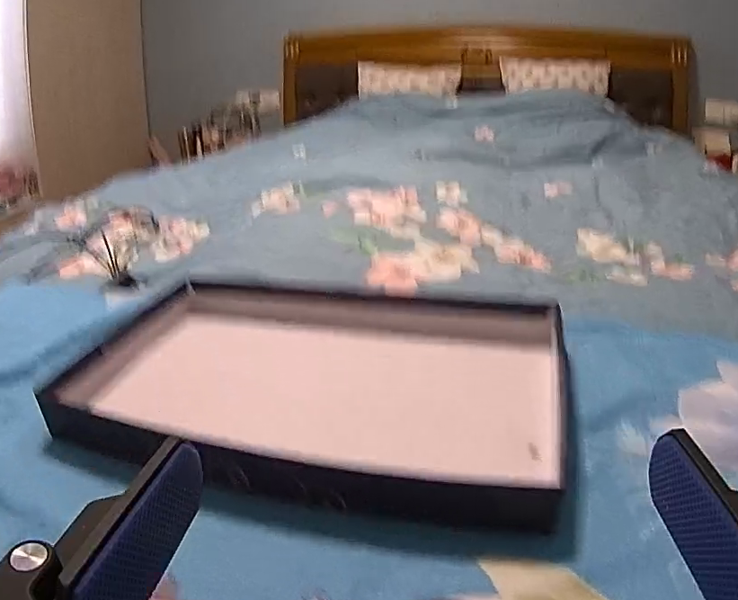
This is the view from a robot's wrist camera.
Tell me if the spot at pixel [161, 26] is farther away than the spot at pixel [118, 218].
=> yes
Quick one: depth of the spot at pixel [526, 321]? I need it in inches. Digits only.
=> 14.6
What's the z-distance of the spot at pixel [625, 583] from the camera? I need it in inches. Digits only.
=> 7.3
How far is the spot at pixel [625, 583] away from the spot at pixel [215, 243]? I need it in inches. Digits only.
=> 27.9
Compare the depth of the spot at pixel [690, 29] and the spot at pixel [215, 243]; which is closer to the camera?
=> spot at pixel [215, 243]
what is distance of the spot at pixel [213, 195] to the camera
I need it in inches. Digits only.
=> 47.0
